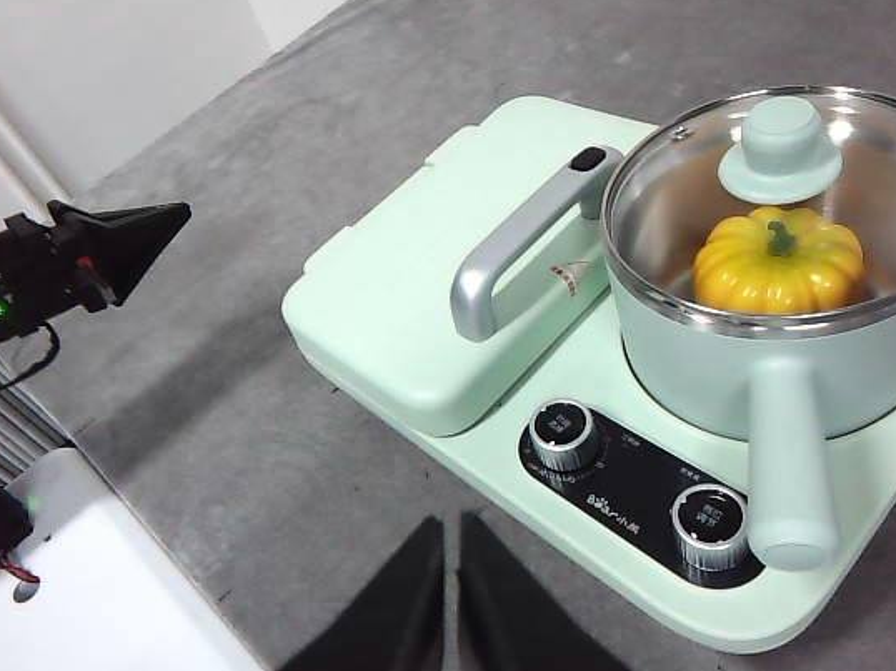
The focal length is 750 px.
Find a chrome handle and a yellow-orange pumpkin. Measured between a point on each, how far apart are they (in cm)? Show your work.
Chrome handle: at (518, 247), depth: about 40.5 cm
Yellow-orange pumpkin: at (780, 262), depth: about 36.8 cm
Offset in the image plane: about 12.4 cm
Depth offset = 40.5 - 36.8 = 3.7 cm
Distance = sqrt(offset in the image plane^2 + depth offset^2) = sqrt(12.4^2 + 3.7^2) = 12.9 cm
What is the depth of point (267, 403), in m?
0.553
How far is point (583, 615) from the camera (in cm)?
39.3
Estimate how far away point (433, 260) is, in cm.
46.4
